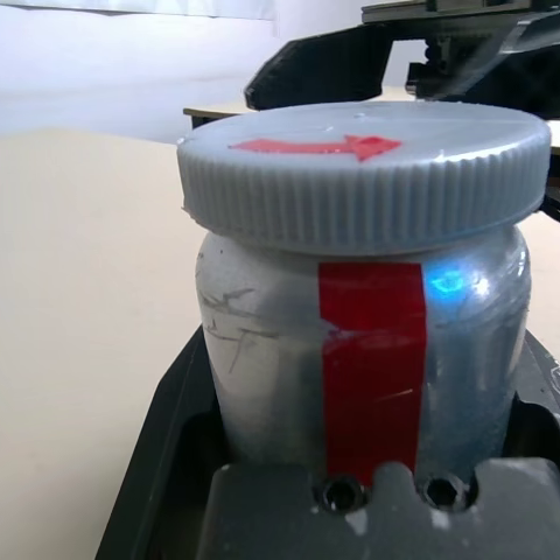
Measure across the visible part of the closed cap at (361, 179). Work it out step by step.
Actual size ≈ 5.4 cm
Endpoints: (181, 179), (545, 179)
Size in the image = 545 − 181 = 364 px
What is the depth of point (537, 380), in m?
0.084
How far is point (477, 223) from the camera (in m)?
0.063
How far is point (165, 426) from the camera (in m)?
0.080
